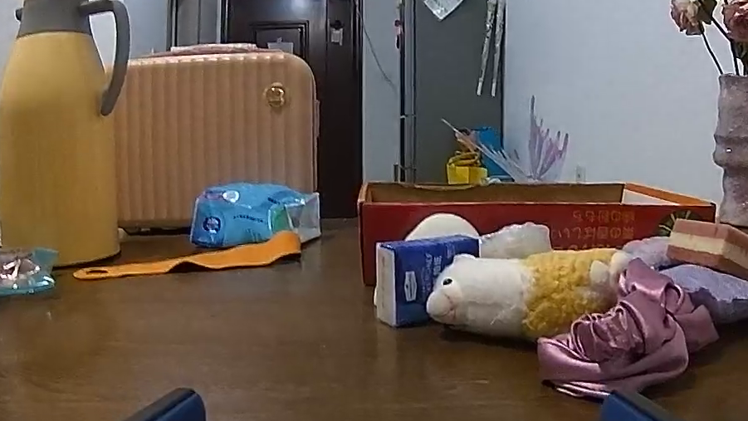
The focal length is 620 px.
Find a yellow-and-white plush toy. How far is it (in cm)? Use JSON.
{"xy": [534, 296], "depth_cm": 35.2}
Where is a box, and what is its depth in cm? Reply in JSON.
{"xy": [584, 214], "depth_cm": 51.8}
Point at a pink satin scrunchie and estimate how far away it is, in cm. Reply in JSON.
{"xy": [636, 345], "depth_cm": 28.4}
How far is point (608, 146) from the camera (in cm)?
198.0
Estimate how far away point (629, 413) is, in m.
0.13
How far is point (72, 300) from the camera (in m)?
0.46
